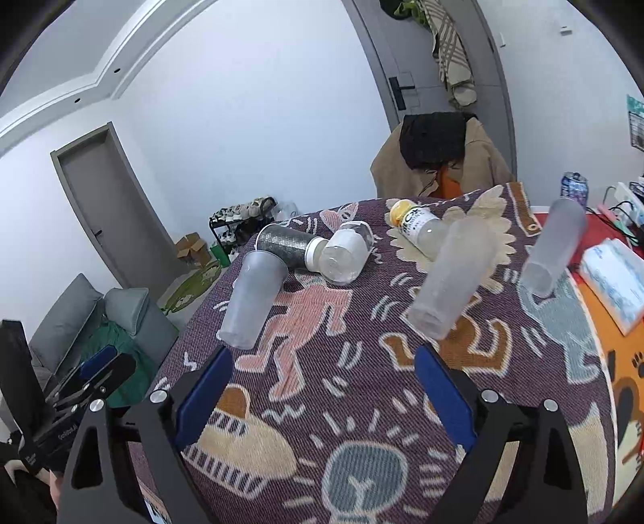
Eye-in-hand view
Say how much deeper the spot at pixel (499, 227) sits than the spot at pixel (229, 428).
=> The difference in camera distance, the spot at pixel (499, 227) minus the spot at pixel (229, 428), is 11.9 centimetres.
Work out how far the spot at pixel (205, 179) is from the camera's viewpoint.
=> The scene depth at the spot at pixel (205, 179) is 199.1 centimetres.
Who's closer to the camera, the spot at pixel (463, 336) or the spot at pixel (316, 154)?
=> The nearer to the camera, of the spot at pixel (463, 336) and the spot at pixel (316, 154), is the spot at pixel (463, 336).
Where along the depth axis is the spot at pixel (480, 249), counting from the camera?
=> Looking through the camera, the spot at pixel (480, 249) is about 27.1 centimetres away.
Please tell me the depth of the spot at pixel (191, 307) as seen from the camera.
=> The scene depth at the spot at pixel (191, 307) is 202.1 centimetres.
